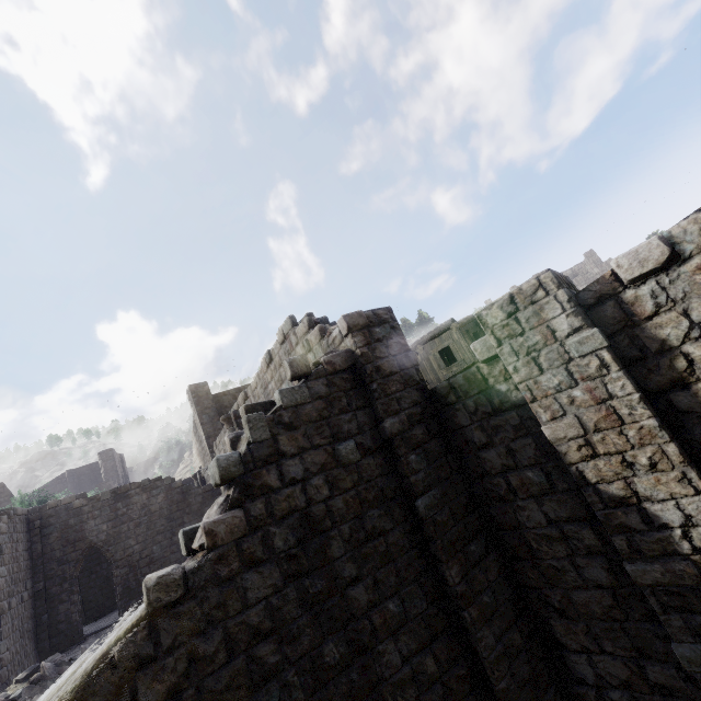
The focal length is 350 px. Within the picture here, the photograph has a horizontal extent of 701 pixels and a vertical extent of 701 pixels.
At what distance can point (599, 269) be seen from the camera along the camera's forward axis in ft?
209

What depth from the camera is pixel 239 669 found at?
427 cm

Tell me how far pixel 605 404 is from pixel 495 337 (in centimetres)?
172

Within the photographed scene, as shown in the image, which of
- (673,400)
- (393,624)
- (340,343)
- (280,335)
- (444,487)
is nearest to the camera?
(673,400)

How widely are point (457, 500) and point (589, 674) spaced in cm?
309

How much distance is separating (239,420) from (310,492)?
10041mm

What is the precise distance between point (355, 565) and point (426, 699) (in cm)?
201

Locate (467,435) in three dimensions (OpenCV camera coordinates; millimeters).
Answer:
(2196, 1598, 6598)

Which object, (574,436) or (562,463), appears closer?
(574,436)

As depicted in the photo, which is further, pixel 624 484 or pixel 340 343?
pixel 340 343

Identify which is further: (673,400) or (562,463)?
(562,463)

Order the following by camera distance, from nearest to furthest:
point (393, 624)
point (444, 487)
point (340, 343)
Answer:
point (393, 624) < point (444, 487) < point (340, 343)

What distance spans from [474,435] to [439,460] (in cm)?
80

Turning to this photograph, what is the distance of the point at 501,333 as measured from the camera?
5.64m

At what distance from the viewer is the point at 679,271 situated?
176 inches

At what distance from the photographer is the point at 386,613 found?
5285 millimetres

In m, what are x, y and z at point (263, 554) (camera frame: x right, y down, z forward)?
(-1.23, 2.88, 4.93)

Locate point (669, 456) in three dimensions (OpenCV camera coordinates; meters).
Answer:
(3.96, 1.31, 4.35)

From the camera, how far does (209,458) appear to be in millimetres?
23281

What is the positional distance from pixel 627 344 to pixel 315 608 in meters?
5.70

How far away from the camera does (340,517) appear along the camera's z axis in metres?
5.60

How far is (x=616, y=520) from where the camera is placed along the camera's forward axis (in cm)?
478

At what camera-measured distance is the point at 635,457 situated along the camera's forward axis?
15.0 ft
